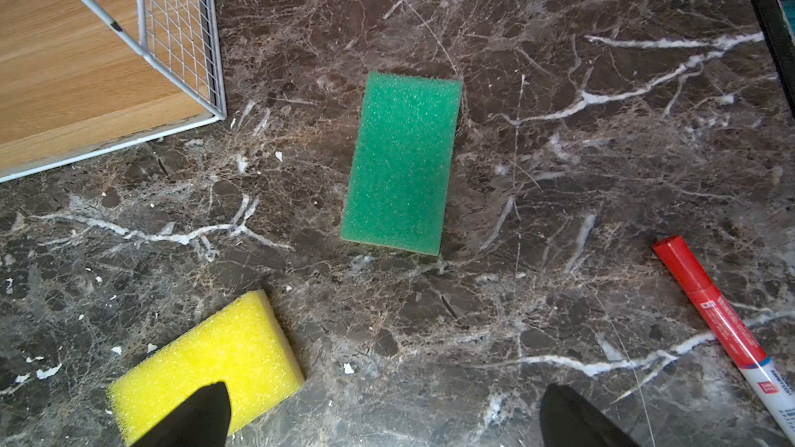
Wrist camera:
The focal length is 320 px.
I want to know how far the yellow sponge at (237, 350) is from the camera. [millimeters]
211

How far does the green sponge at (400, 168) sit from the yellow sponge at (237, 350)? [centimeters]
15.5

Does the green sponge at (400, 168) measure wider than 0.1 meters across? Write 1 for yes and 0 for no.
0

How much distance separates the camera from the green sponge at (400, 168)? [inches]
8.8

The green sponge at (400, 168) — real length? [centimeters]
11.4

